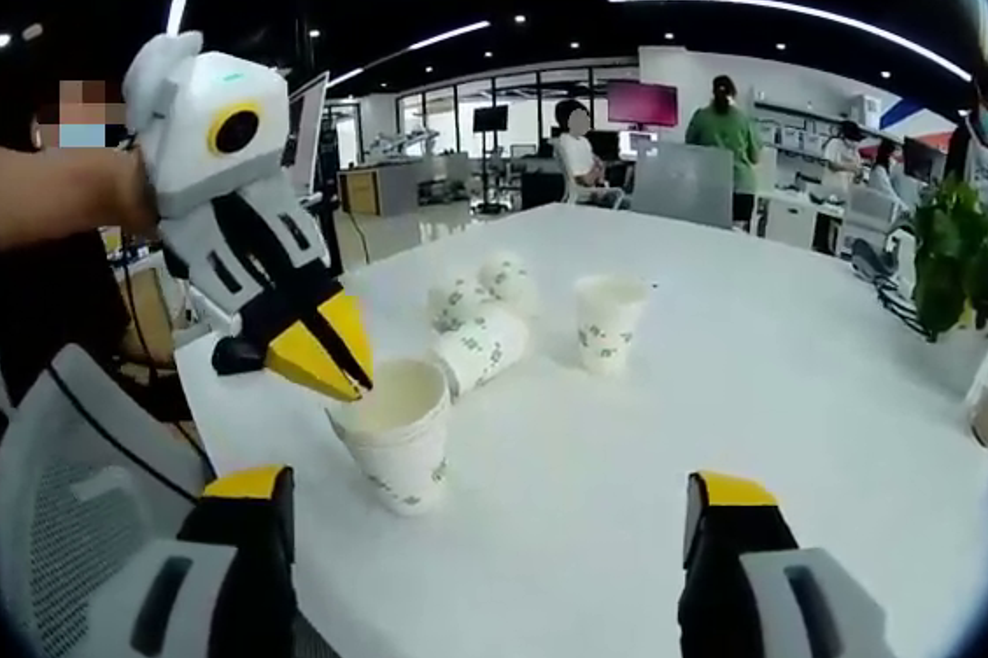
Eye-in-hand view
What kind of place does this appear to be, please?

An office or lab workspace

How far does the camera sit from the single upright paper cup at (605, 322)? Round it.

13 in from the camera.

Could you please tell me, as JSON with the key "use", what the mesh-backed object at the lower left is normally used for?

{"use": "sitting on"}

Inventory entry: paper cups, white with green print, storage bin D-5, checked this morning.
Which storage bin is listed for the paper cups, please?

Bin D-5

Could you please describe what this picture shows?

Several white paper cups with green markings stand or lie on a white table, with yellow-tipped gripper jaws around them and people in an office-like room behind.

